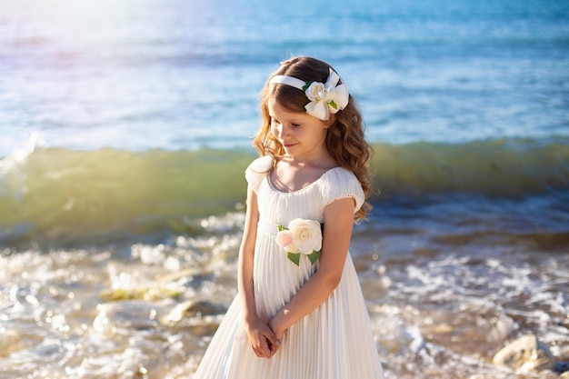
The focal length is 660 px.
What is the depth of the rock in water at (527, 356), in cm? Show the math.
Endpoints: (492, 362), (553, 355)
Actual size ≈ 36.2 cm
Apparent size = √((553 − 492)² + (362 − 355)²) = 61 px
Distance from the camera = focal length × actual size ÷ apparent size = 660 × 36.2 ÷ 61 = 391.7 cm
